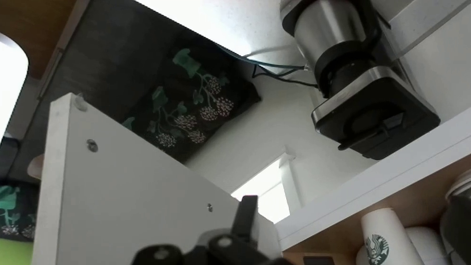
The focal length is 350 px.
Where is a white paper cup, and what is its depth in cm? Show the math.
Position in the image: (396, 264)
Opposite edges: (368, 258), (408, 236)
Apparent size = sqrt((408 - 368)^2 + (258 - 236)^2) = 46 px
Physical size ≈ 6.1 cm
Distance from the camera = focal length * physical size / apparent size = 350 * 6.1 / 46 = 46.4 cm
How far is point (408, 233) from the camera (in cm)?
60.0
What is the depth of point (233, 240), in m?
0.116
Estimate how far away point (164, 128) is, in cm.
136.6
